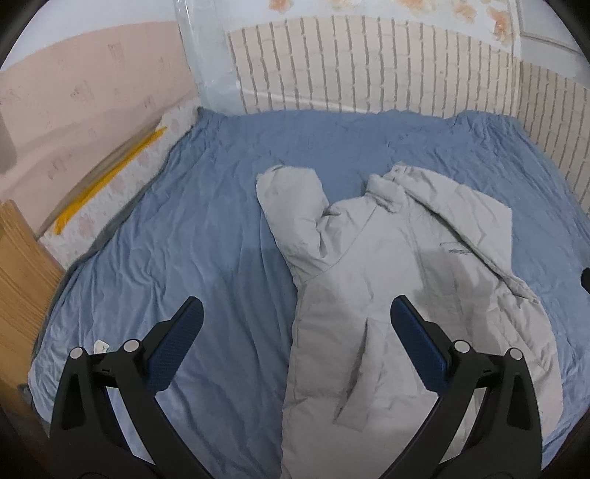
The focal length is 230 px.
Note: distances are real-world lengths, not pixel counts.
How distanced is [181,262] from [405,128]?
1061 millimetres

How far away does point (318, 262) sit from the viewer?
41.9 cm

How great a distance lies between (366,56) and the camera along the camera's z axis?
2.726 feet

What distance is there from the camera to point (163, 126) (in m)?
0.782

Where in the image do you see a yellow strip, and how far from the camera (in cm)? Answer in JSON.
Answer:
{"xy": [107, 177], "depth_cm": 54.4}

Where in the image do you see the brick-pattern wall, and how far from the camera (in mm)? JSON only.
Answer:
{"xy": [368, 70], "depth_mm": 886}

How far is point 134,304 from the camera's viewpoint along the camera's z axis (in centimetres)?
45.7

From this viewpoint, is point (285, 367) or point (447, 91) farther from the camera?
point (447, 91)

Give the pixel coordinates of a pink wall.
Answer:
(81,96)

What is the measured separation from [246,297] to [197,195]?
1.436 feet

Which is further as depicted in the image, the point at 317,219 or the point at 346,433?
the point at 317,219

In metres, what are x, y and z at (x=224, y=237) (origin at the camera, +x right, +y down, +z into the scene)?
(-0.185, -0.007, 0.580)

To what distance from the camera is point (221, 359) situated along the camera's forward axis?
374 mm

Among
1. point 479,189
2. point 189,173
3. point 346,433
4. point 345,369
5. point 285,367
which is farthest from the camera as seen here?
point 189,173

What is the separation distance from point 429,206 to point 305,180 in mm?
306

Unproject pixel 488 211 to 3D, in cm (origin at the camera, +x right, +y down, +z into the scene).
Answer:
(48.6, -7.4, 42.4)

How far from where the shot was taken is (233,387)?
335 mm

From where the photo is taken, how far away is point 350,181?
0.687 meters

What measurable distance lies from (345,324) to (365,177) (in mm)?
503

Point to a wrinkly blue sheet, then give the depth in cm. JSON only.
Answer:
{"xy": [207, 235], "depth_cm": 59.0}

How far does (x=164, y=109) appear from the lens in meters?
0.764

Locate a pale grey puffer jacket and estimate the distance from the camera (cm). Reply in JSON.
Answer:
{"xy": [405, 279], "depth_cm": 37.6}
